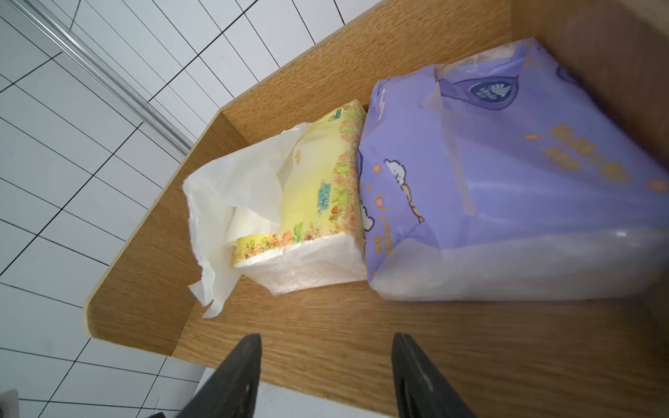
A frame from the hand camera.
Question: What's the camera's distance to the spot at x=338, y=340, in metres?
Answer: 0.145 metres.

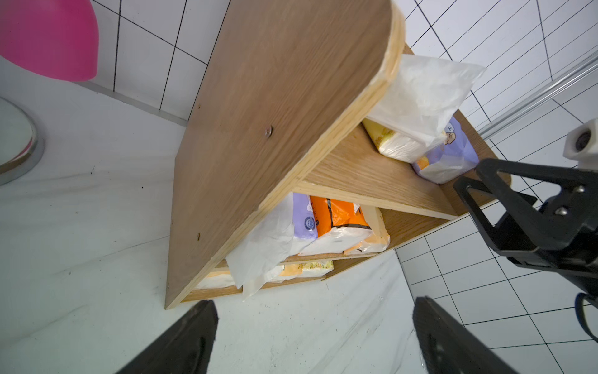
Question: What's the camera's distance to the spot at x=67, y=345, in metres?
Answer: 0.235 metres.

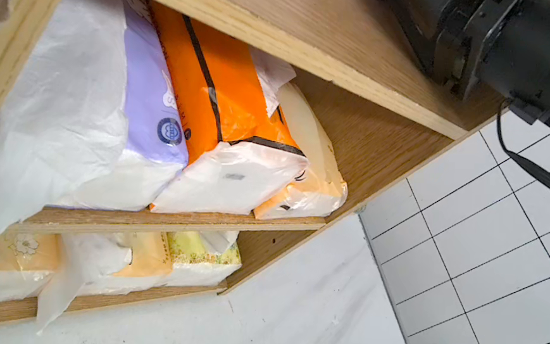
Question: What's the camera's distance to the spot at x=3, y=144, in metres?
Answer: 0.149 metres.

